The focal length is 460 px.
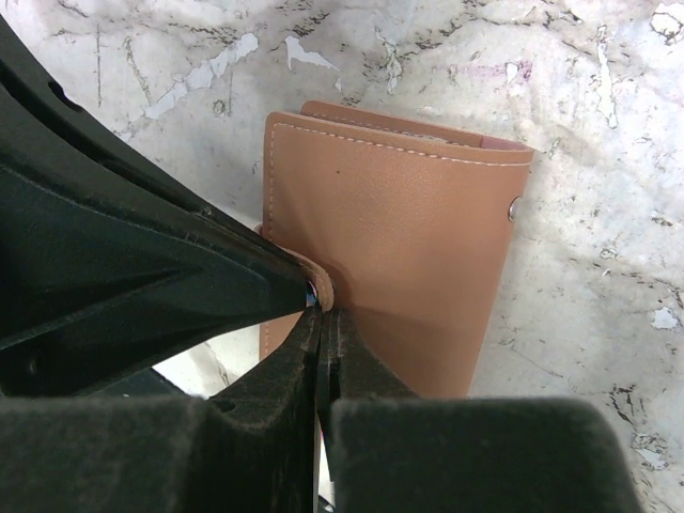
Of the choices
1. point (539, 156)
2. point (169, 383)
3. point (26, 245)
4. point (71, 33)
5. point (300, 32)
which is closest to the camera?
point (26, 245)

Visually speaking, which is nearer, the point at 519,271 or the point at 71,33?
the point at 519,271

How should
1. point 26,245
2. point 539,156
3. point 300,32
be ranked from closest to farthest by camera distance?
point 26,245, point 539,156, point 300,32

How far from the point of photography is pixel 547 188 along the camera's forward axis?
126mm

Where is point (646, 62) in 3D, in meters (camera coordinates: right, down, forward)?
(0.071, -0.046, 0.107)

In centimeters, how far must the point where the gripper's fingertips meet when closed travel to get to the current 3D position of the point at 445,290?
3.9

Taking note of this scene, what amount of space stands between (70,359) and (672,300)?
0.159m

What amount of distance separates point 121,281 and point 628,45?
0.442 ft

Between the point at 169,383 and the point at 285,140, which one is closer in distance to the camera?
the point at 285,140

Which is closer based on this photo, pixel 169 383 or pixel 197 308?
pixel 197 308

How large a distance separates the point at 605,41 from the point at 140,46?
15.9cm

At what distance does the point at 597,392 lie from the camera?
13.7 centimetres

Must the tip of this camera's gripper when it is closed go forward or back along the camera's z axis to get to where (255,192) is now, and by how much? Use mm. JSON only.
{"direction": "forward", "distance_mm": 25}

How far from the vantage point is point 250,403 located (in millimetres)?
74

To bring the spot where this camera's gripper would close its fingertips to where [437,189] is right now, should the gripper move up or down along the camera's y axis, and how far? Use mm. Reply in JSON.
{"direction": "up", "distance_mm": 37}

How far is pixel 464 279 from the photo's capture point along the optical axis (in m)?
0.129

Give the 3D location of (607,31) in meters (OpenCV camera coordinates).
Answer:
(0.063, -0.053, 0.108)

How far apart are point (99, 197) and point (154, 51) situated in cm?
10.4

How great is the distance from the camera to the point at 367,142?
0.126 meters

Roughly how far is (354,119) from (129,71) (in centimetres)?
10.2

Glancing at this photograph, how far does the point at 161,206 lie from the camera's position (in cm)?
11.1

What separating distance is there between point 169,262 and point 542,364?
0.114 m

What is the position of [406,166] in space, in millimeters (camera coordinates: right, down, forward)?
(17, -24, 122)

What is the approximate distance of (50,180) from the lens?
8.9cm

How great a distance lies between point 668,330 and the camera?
122mm

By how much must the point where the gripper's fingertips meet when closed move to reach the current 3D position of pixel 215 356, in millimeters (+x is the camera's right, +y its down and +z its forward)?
(-55, 27, 68)

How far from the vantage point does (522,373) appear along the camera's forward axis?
146mm
